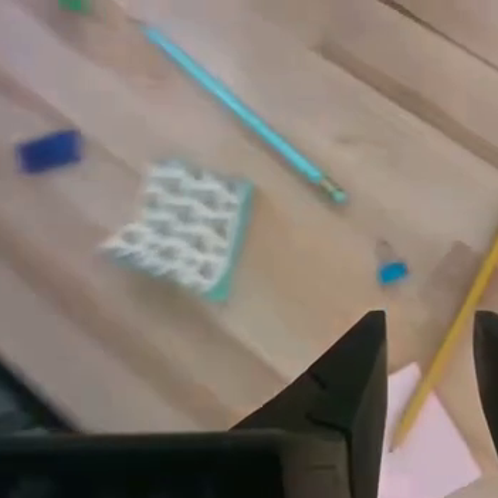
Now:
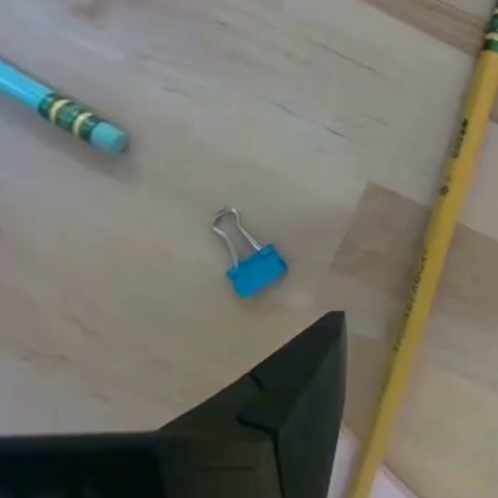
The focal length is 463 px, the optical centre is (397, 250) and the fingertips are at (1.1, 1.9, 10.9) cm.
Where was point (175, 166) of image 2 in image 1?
[366, 215]
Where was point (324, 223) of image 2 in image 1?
[430, 256]
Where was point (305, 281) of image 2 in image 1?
[415, 283]
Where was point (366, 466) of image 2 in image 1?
[420, 391]
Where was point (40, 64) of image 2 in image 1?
[320, 162]
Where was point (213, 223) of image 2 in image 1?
[376, 245]
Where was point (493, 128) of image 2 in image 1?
out of view
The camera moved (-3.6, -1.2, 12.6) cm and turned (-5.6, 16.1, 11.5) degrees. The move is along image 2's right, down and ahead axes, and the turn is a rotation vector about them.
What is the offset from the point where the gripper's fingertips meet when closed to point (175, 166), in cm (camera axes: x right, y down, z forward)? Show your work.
Same point in image 1: (366, 215)
Lens distortion: small
Corrected for the turn = (366, 215) rotated by (5.6, -16.1, -11.5) degrees = (217, 187)
Disparity in x = 217 − 175 = 42 px
Pixels from centre = 217 − 397 = -180 px
Depth = (focal length × move right − pixels from centre × move ahead) ÷ disparity = (463 × (-3.6) − (-180) × 12.6) ÷ 42 = (-1666.8 − (-2268)) ÷ 42 = 601.2 ÷ 42 = 14.3 cm
Right of the camera = (x − centre x) × depth ÷ focal length = (175 − 397) × 14.3 ÷ 463 = -6.9 cm
Down from the camera = (y − centre y) × depth ÷ focal length = (166 − 250) × 14.3 ÷ 463 = -2.6 cm
From the fingertips = (right, down, depth) − fingertips = (-6.9, -2.6, 14.3) − (1.1, 1.9, 10.9) = (-8.0, -4.5, 3.4) cm
Between the fingers? no
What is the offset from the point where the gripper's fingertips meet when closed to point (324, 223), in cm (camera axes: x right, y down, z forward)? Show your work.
Same point in image 1: (430, 256)
Lens distortion: small
Corrected for the turn = (430, 256) rotated by (5.6, -16.1, -11.5) degrees = (295, 217)
Disparity in x = 295 − 324 = -29 px
Pixels from centre = 295 − 397 = -102 px
Depth = (focal length × move right − pixels from centre × move ahead) ÷ disparity = (463 × (-3.6) − (-102) × 12.6) ÷ (-29) = (-1666.8 − (-1285.2)) ÷ (-29) = -381.6 ÷ (-29) = 13.2 cm
Right of the camera = (x − centre x) × depth ÷ focal length = (324 − 397) × 13.2 ÷ 463 = -2.1 cm
Down from the camera = (y − centre y) × depth ÷ focal length = (223 − 250) × 13.2 ÷ 463 = -0.8 cm
From the fingertips = (right, down, depth) − fingertips = (-2.1, -0.8, 13.2) − (1.1, 1.9, 10.9) = (-3.2, -2.7, 2.3) cm
Between the fingers? no
